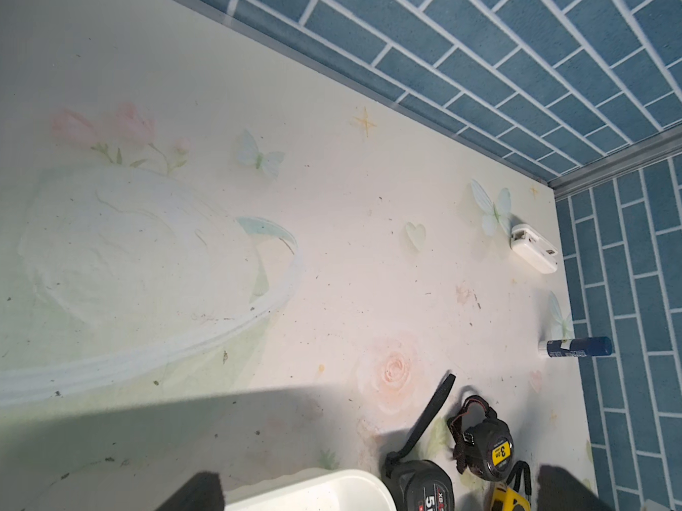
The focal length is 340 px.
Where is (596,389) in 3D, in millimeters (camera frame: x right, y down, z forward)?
(473, 233, 562)

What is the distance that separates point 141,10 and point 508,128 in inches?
18.79

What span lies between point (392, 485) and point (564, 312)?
0.483 metres

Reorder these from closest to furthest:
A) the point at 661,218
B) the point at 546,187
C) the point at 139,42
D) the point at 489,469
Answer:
1. the point at 139,42
2. the point at 489,469
3. the point at 661,218
4. the point at 546,187

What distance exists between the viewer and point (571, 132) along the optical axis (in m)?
0.534

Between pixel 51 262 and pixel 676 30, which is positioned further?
pixel 676 30

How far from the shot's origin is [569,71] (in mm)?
423

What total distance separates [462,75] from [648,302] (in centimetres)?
47.2

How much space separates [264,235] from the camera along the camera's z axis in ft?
1.022

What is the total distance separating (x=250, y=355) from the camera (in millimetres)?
281

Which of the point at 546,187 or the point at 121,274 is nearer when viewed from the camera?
the point at 121,274

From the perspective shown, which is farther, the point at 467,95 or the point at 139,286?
the point at 467,95

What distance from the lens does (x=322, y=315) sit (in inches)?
12.72

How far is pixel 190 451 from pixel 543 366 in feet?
1.691

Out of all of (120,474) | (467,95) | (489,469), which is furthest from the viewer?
(467,95)

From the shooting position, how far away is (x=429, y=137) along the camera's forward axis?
0.470 metres

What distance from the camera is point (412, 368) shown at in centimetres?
36.6

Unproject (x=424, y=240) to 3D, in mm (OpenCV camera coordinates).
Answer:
(107, -15, 422)

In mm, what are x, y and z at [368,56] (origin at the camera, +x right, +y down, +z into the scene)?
(34, -209, 400)

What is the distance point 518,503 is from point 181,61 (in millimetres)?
544

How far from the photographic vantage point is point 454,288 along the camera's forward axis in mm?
432

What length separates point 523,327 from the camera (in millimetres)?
503

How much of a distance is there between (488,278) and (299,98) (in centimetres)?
33.6
